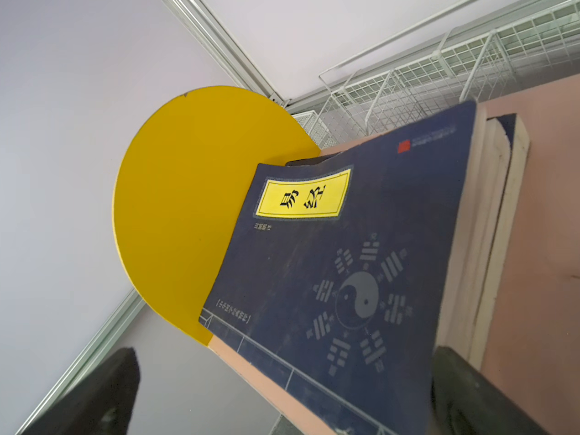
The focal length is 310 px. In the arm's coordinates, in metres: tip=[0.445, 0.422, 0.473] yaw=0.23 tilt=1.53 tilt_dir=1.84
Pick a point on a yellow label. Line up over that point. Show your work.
Yellow label: at (313, 198)
Going straight down, the gripper lands at: (356, 419)
Error right in the picture ~ 0.011 m (measured parallel to the ground, though from here the point appears left of the landing spot)
Error up in the picture ~ 0.106 m
Picture right, in the arm's axes = (cos(yaw), sin(yaw)) = (cos(0.23), sin(0.23)) = (0.974, 0.228)
Picture up, in the arm's axes = (-sin(yaw), cos(yaw)) = (-0.228, 0.974)
Move = error right * picture right + error up * picture up = 0.011 * (0.974, 0.228) + 0.106 * (-0.228, 0.974) = (-0.013, 0.106) m
Target = tip + move = (0.445, 0.422) + (-0.013, 0.106) = (0.432, 0.528) m
Length of the move = sqrt((-0.013)**2 + 0.106**2) = 0.107 m
Lined up before moving (within 0.02 m)? 0.107 >= 0.02, so no
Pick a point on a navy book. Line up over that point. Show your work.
Navy book: at (325, 299)
Going straight down, the gripper lands at: (356, 419)
Error right in the picture ~ 0.000 m
Error up in the picture ~ 0.046 m
Picture right, in the arm's axes = (cos(yaw), sin(yaw)) = (cos(0.23), sin(0.23)) = (0.974, 0.228)
Picture up, in the arm's axes = (-sin(yaw), cos(yaw)) = (-0.228, 0.974)
Move = error right * picture right + error up * picture up = 0.000 * (0.974, 0.228) + 0.046 * (-0.228, 0.974) = (-0.010, 0.045) m
Target = tip + move = (0.445, 0.422) + (-0.010, 0.045) = (0.435, 0.467) m
Length of the move = sqrt((-0.010)**2 + 0.045**2) = 0.046 m
Lined up before moving (within 0.02 m)? 0.046 >= 0.02, so no
